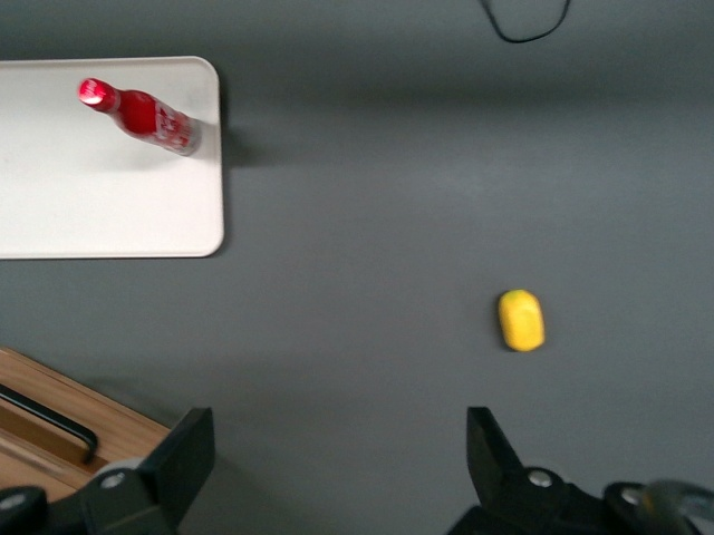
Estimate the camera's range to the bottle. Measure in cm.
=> 44.6 cm
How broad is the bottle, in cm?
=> 4.7 cm
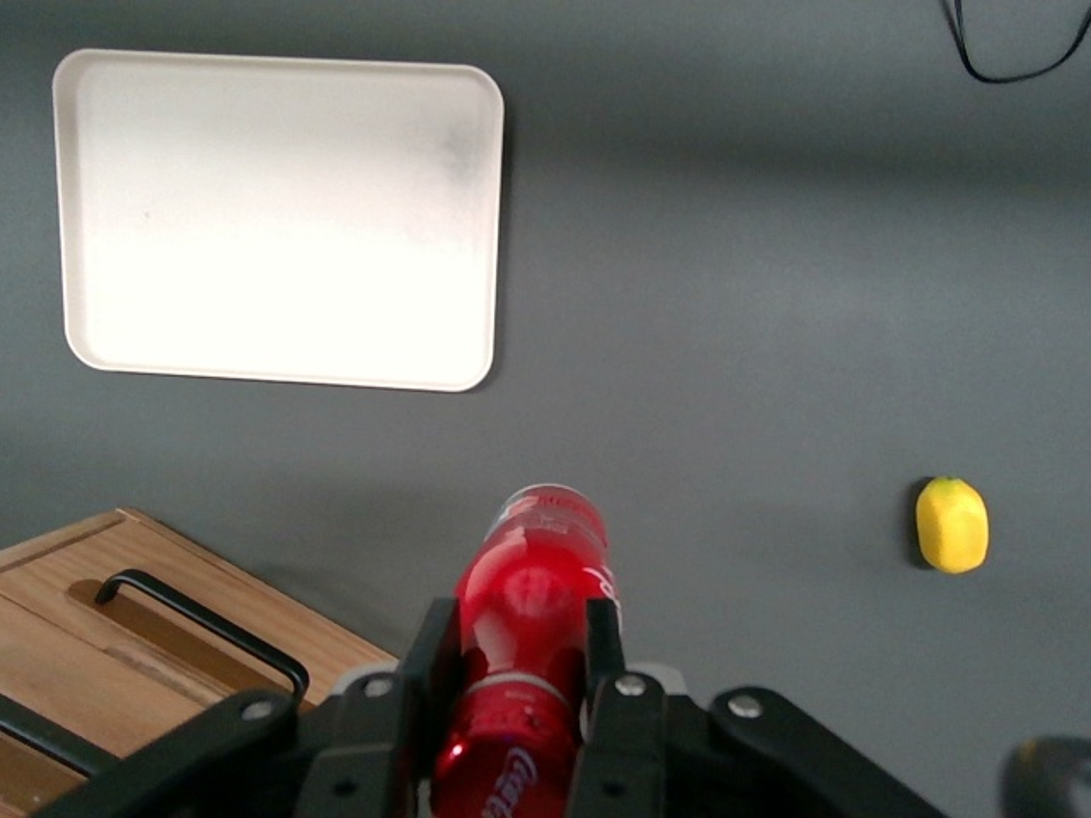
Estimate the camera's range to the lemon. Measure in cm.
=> 53.0 cm
